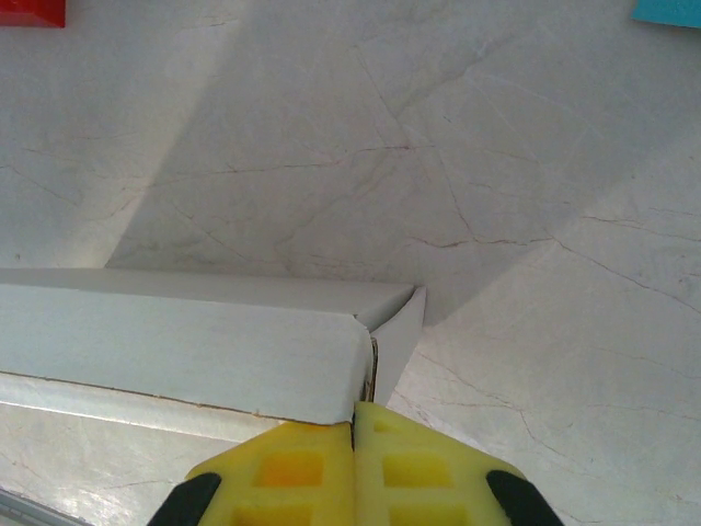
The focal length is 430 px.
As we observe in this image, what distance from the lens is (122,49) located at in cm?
25.2

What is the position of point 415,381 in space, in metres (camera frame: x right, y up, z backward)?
(0.037, -0.062, -0.227)

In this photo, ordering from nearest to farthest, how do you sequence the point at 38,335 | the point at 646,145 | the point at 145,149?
the point at 38,335
the point at 646,145
the point at 145,149

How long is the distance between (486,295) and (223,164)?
159 millimetres

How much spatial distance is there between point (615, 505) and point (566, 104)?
0.193 metres

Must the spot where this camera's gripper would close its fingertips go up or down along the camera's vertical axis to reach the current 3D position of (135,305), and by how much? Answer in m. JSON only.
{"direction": "up", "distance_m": 0.023}

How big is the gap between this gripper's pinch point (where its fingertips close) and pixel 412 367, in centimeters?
13.9

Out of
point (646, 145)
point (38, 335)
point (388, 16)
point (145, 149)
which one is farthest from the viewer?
point (145, 149)

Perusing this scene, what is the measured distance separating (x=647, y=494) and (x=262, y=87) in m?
0.281

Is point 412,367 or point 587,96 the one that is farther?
point 412,367

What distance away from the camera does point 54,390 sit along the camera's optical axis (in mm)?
114

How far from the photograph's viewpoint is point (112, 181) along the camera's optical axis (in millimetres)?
263

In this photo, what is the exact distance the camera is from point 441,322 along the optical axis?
220mm

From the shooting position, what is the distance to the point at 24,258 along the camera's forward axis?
28.8 cm

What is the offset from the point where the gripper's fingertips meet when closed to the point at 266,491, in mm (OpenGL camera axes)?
(-13, 3, 33)

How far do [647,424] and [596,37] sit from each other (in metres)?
0.179

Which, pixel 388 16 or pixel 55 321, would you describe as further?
pixel 388 16

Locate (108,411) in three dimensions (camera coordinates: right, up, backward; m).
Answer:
(-0.061, -0.038, -0.109)

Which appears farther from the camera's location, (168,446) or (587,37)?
(168,446)

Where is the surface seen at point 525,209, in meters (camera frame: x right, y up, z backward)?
(0.086, 0.026, -0.204)

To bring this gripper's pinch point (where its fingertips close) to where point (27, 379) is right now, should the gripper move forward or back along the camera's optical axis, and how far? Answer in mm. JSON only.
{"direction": "forward", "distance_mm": 23}

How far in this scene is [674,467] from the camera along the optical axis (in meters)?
0.199

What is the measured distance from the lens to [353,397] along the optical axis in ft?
0.312

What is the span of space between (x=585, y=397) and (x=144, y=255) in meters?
0.255

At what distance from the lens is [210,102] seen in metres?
0.241

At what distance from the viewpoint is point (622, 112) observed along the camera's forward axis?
0.623 ft

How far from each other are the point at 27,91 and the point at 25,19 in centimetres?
4.2
